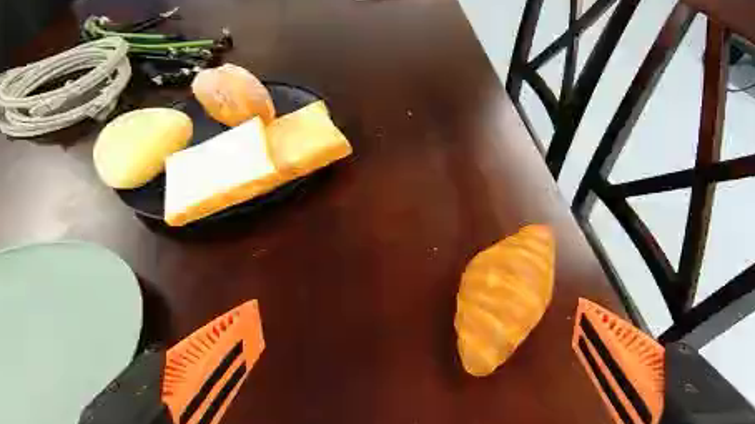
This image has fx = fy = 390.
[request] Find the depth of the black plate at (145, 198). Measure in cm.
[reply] 40.9
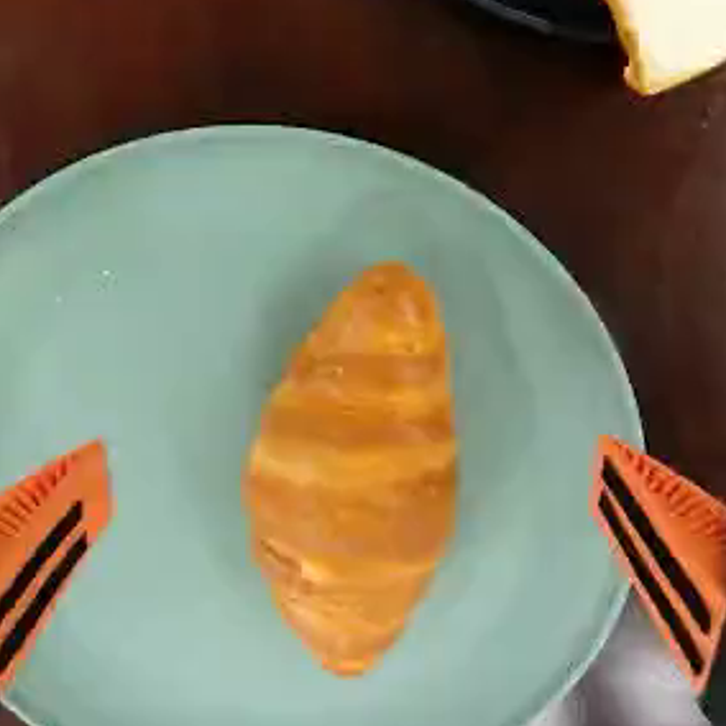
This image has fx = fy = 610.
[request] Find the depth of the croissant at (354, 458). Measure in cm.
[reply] 17.3
